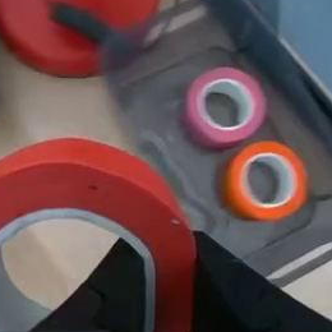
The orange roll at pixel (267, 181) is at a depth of 0.352 m.
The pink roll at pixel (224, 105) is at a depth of 0.354 m.
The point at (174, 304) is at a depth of 0.091 m.
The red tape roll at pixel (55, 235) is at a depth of 0.328 m.
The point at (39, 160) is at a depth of 0.082 m.
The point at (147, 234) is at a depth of 0.087 m.
